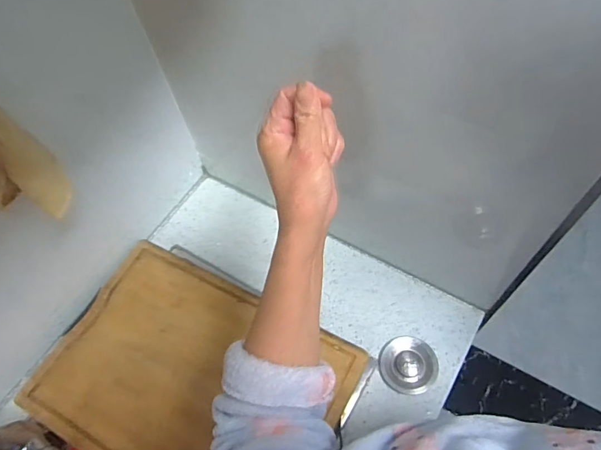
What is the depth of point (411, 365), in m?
0.643
